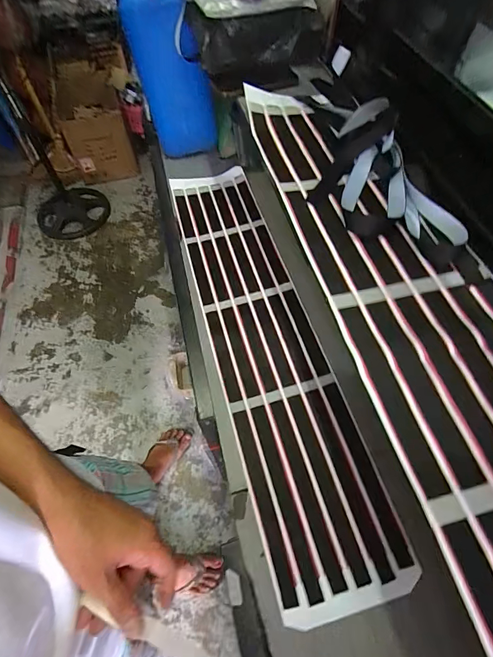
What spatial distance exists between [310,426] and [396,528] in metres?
0.20

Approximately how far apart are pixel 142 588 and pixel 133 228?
1.96 meters

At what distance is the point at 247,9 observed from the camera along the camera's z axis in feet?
2.17

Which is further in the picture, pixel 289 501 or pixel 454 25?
pixel 454 25

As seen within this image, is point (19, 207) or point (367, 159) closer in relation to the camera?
point (367, 159)

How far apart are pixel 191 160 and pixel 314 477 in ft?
3.03

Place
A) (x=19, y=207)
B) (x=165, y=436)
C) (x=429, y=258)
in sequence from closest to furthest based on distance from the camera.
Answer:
(x=429, y=258) → (x=165, y=436) → (x=19, y=207)

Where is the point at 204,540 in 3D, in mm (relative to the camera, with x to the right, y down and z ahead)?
(-147, 743, 1240)

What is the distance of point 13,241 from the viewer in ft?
6.58

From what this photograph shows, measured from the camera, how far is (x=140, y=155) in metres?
2.34

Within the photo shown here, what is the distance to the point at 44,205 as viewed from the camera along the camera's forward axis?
215.0 cm

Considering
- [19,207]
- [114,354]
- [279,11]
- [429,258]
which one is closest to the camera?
[429,258]

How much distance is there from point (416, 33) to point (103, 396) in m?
1.54

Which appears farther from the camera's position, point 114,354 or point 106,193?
point 106,193

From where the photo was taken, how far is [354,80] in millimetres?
653

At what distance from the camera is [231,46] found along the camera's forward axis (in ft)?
2.35

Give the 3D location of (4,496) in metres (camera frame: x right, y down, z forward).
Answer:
(-0.207, 0.144, 0.304)

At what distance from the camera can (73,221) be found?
2.08m

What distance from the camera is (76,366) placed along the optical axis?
160.0 centimetres

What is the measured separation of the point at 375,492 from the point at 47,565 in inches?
18.33

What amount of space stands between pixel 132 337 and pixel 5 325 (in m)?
0.62

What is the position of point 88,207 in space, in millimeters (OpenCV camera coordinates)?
(-972, -742, 2178)

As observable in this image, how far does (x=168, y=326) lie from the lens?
1.72 meters
